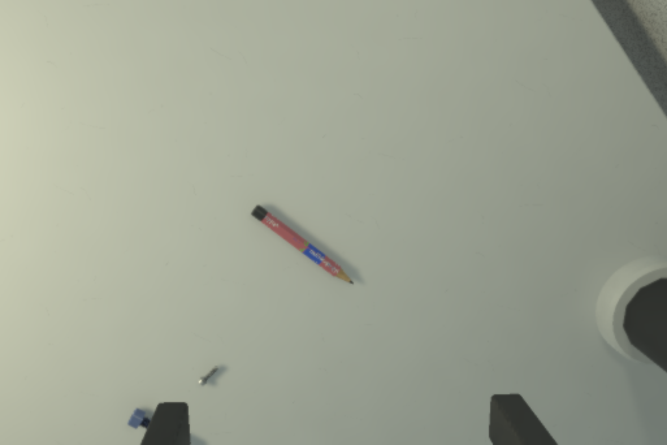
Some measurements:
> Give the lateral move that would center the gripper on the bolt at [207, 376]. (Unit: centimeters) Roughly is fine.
left 9 centimeters
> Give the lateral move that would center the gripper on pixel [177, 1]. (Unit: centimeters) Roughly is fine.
left 10 centimeters
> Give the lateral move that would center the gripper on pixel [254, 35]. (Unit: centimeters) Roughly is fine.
left 4 centimeters
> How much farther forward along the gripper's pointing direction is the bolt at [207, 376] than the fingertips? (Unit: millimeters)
298 millimeters
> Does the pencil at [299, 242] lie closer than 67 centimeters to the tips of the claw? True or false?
true
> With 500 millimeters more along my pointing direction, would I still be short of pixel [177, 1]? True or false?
false
